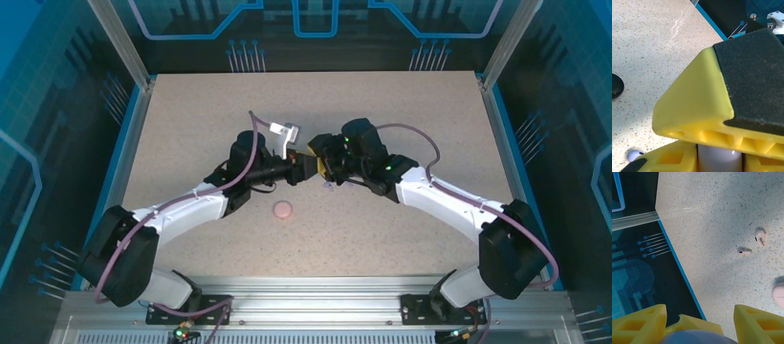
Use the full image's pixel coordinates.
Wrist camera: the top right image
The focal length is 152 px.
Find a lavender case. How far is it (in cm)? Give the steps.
Pixel: (715, 161)
Endpoints: (698, 162), (742, 162)
Size in pixels = 742 − 698 = 44 px
Actual size ≈ 1.9 cm
Distance from the camera = focal length × actual size ÷ size in pixels = 152 × 1.9 ÷ 44 = 6.6 cm
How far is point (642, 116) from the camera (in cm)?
26.7
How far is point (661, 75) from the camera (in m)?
0.342
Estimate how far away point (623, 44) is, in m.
0.326
